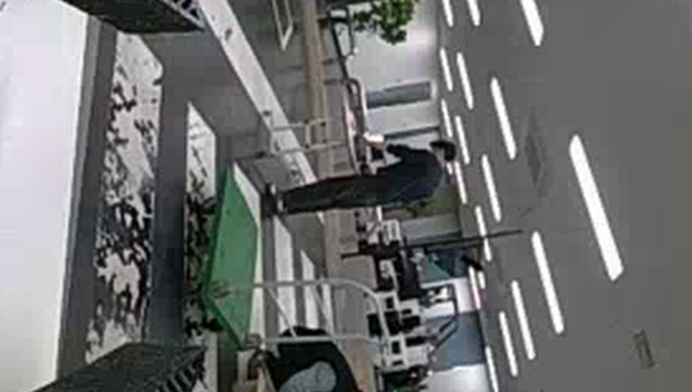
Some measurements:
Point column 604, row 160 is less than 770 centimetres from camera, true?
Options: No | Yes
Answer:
Yes
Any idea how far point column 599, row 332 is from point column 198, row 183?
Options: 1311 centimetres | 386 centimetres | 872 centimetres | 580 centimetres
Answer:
386 centimetres
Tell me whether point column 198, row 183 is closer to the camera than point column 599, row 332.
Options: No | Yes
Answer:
Yes
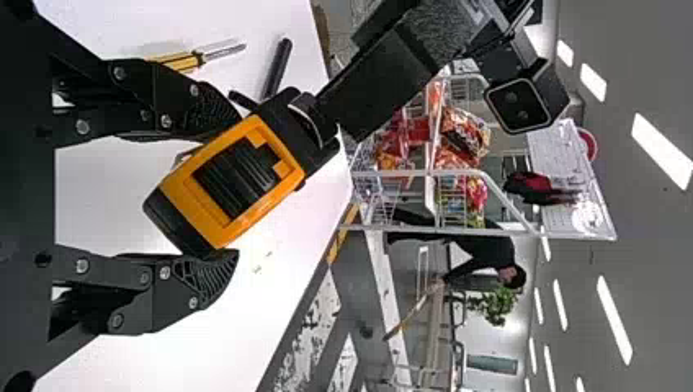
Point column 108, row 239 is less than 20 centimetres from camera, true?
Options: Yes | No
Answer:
No
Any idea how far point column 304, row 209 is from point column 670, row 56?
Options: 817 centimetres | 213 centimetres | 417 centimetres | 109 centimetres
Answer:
417 centimetres
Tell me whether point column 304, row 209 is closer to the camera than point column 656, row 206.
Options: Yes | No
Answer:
Yes
